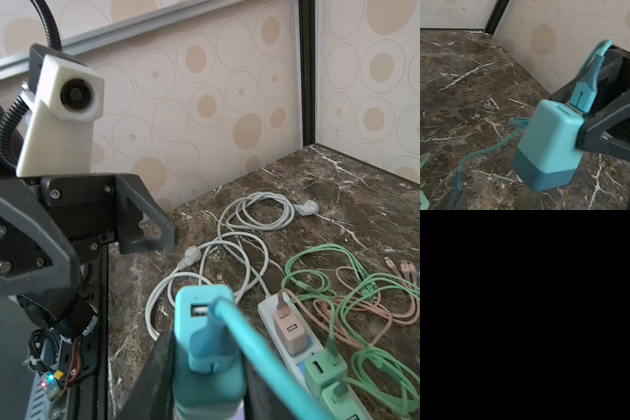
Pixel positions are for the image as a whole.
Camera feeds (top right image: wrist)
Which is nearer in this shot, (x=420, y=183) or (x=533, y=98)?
(x=420, y=183)

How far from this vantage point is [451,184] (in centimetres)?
42.6

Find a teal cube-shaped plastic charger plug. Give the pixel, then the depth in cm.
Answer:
(549, 149), 14.4 cm

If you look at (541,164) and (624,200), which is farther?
(624,200)

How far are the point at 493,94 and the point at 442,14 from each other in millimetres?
322

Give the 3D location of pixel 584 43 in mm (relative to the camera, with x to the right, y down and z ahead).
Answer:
(196, -190, 768)

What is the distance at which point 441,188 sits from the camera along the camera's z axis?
414mm

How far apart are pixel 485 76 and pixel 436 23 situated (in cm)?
25.2

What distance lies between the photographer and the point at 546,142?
0.145 metres

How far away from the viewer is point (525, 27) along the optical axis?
879 mm

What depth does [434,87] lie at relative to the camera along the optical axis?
1.840 ft

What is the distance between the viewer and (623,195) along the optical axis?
2.013ft

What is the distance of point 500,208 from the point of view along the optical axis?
1.433 ft

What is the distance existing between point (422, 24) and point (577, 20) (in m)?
0.479

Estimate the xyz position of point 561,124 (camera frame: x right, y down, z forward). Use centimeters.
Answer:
(2.1, 0.9, 14.1)

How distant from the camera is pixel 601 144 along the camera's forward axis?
0.159m

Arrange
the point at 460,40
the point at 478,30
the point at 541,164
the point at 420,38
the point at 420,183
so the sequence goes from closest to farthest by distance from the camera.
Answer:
the point at 541,164
the point at 420,183
the point at 420,38
the point at 460,40
the point at 478,30

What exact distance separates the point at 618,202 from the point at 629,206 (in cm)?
55.0
